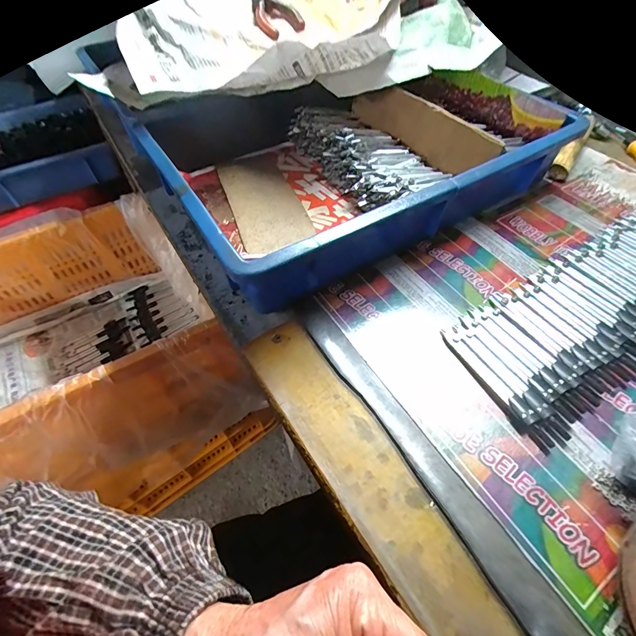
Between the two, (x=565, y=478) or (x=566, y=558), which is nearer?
(x=566, y=558)

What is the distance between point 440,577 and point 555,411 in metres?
0.144

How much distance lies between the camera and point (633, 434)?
0.222 metres

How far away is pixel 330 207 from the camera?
0.426m

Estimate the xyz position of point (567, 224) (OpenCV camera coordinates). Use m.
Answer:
(0.279, -0.104, 0.410)

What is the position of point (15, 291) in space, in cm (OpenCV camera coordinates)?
(-53.5, -4.6, 65.0)

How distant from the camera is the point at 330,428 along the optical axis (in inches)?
10.72

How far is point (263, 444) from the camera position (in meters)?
0.916

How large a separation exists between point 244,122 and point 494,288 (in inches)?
13.88

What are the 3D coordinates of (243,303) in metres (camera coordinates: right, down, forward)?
(-0.071, -0.014, 0.350)

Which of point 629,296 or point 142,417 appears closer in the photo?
point 629,296

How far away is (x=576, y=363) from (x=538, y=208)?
8.60 inches

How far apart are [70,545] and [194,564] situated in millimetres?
81

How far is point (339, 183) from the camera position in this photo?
447mm

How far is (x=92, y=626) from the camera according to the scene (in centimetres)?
18.0

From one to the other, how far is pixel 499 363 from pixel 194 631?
266mm

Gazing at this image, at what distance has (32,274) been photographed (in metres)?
0.636

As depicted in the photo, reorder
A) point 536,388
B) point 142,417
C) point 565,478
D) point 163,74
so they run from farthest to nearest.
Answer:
point 142,417
point 163,74
point 536,388
point 565,478

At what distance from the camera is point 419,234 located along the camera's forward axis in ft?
1.235

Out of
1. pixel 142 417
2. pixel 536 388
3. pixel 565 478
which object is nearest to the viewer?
pixel 565 478

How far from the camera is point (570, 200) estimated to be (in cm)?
43.5

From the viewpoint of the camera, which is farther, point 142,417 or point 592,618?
point 142,417

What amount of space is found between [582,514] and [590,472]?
0.104 ft
